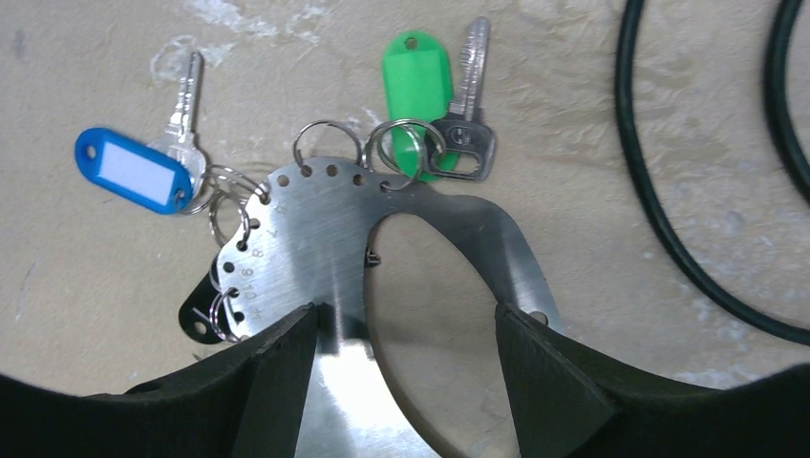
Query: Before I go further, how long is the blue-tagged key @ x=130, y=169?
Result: 4.9 centimetres
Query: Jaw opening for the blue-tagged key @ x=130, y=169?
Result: 2.2 centimetres
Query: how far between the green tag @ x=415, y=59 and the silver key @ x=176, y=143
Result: 9.5 centimetres
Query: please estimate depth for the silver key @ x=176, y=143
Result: 15.5 centimetres
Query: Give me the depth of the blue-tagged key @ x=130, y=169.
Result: 15.4 centimetres
